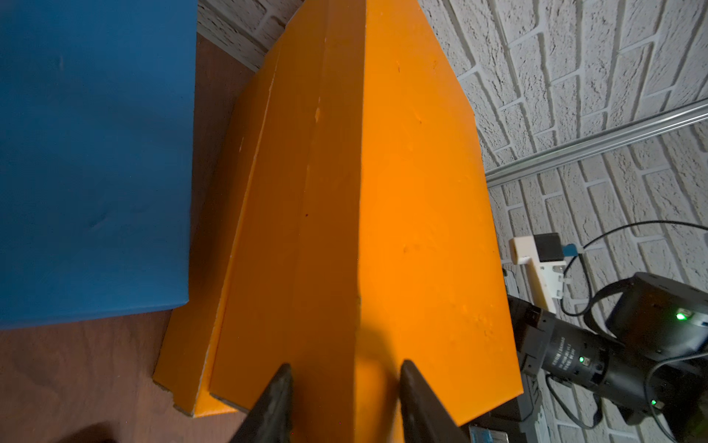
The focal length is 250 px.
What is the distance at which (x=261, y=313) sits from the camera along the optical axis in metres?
0.126

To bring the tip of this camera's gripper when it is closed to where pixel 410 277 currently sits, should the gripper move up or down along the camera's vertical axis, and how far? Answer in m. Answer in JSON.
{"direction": "up", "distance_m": 0.028}

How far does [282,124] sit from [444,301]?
0.512 feet

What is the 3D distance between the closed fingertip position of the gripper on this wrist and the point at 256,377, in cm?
4.8

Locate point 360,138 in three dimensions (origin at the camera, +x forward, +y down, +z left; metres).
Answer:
(0.112, -0.037, -0.005)

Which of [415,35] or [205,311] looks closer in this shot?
[205,311]

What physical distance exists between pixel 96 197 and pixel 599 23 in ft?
2.092

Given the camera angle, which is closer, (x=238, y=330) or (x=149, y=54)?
(x=238, y=330)

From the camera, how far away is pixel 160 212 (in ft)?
0.499

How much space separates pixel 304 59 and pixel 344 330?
0.190 meters

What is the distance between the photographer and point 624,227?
1.781ft

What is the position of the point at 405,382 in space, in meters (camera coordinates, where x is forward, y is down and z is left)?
(0.083, 0.049, -0.019)

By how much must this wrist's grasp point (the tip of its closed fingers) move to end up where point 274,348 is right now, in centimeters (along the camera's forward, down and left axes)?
(1.4, 0.0, 3.3)

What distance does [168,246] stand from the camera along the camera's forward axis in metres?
0.152

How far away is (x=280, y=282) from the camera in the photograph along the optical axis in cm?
12.3

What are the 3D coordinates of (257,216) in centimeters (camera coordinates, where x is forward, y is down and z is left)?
(16.5, -0.6, 6.1)

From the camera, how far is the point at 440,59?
9.90 inches

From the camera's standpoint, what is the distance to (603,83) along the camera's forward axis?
0.487m

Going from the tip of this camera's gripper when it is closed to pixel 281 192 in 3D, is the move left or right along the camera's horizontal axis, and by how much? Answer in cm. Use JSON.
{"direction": "left", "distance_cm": 4.1}

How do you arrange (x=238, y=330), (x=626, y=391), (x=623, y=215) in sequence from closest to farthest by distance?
(x=238, y=330) → (x=626, y=391) → (x=623, y=215)

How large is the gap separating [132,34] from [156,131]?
0.061 metres

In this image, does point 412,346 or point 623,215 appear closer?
point 412,346

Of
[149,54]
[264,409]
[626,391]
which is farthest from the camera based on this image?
[626,391]

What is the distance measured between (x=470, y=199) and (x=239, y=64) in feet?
1.189

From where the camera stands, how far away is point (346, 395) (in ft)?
0.251

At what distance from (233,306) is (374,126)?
127 millimetres

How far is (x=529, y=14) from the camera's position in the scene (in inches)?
14.41
